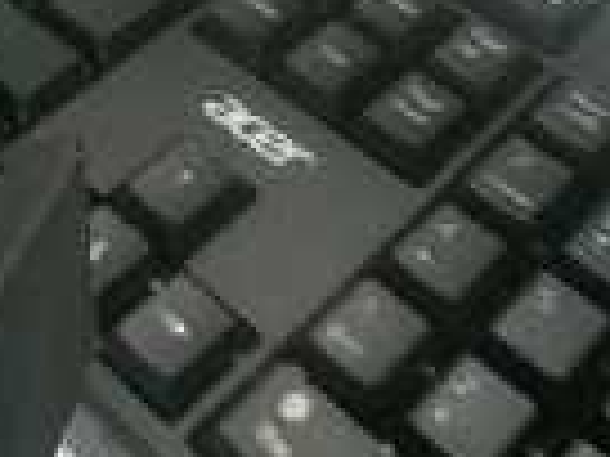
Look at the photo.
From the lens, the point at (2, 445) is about 75mm away.
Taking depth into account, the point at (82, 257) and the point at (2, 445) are 24mm apart.
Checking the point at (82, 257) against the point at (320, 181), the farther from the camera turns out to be the point at (320, 181).
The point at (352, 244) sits 160mm from the camera.
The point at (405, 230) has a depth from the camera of 161mm.
